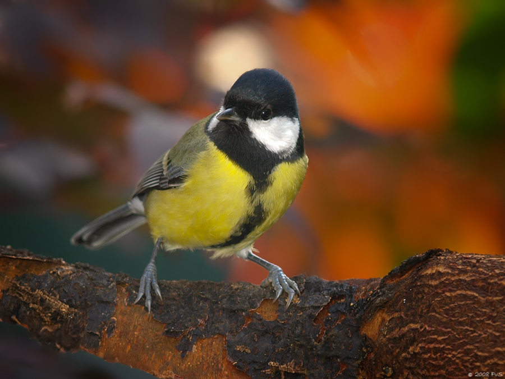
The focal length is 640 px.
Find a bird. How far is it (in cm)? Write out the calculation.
Location: (219, 183)
Edges: (134, 301), (296, 107)
Size in the image = √((296 − 134)² + (301 − 107)²) = 253 px
Physical size ≈ 8.3 cm
Distance = focal length × physical size ÷ size in the image = 640 × 8.3 ÷ 253 = 21.0 cm
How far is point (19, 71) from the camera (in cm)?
24.6
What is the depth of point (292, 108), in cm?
21.1
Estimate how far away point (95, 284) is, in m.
0.189
